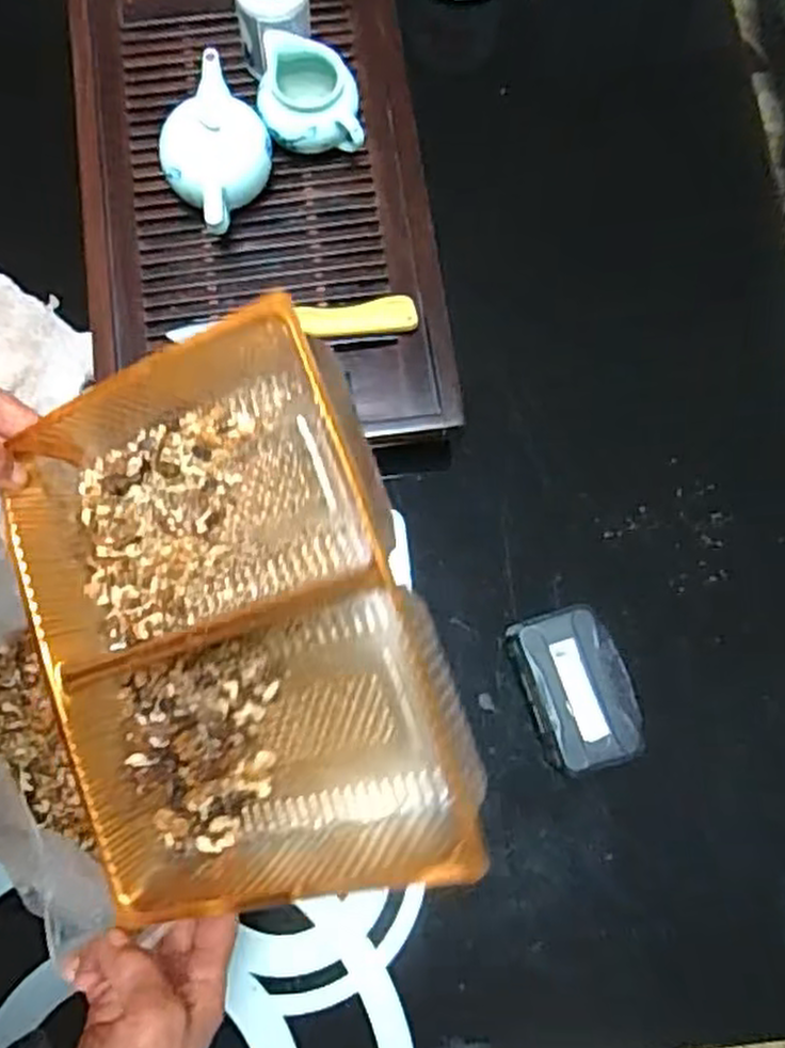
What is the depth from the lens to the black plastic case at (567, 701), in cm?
63.1
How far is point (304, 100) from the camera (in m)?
0.629
